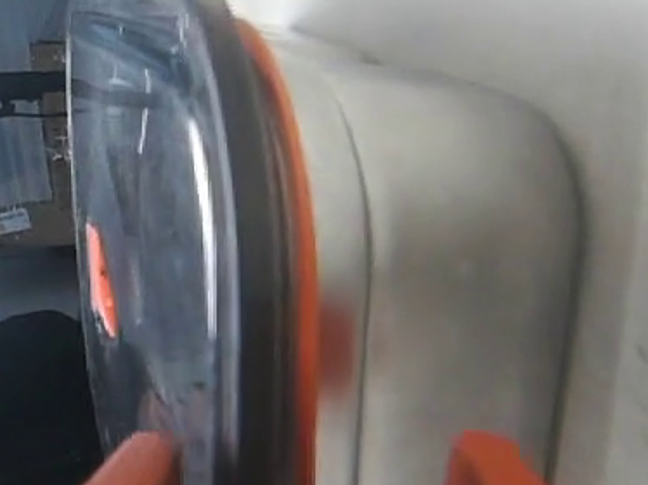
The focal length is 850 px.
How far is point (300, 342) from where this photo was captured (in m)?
0.117

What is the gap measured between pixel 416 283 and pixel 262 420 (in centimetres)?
4.6

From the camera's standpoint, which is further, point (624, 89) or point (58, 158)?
point (58, 158)

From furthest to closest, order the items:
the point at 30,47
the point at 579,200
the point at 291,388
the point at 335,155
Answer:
the point at 30,47 → the point at 579,200 → the point at 335,155 → the point at 291,388

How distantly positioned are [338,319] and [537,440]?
0.063 m

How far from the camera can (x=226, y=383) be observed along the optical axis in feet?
0.374

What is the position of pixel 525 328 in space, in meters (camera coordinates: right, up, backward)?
(0.040, -0.017, -0.168)

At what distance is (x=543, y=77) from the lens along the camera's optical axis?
0.562 feet

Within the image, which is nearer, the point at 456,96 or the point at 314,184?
the point at 314,184

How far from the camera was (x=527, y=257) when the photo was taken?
0.536 feet

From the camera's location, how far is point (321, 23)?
28.0 cm

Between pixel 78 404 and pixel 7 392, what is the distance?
0.088m

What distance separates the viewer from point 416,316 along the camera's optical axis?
5.95 inches

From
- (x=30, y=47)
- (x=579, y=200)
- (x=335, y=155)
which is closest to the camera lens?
(x=335, y=155)

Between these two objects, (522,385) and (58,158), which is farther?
(58,158)

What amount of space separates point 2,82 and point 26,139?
0.255 m

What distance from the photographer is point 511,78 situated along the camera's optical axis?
0.595ft

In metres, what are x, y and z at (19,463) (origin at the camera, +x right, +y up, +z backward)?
(-0.376, -0.274, -1.054)

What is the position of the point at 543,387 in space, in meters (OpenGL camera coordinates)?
(0.045, -0.030, -0.174)

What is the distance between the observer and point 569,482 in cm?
17.4

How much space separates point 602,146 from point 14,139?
1.995m

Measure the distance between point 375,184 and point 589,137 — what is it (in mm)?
44

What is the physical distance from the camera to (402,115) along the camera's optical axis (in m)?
0.156
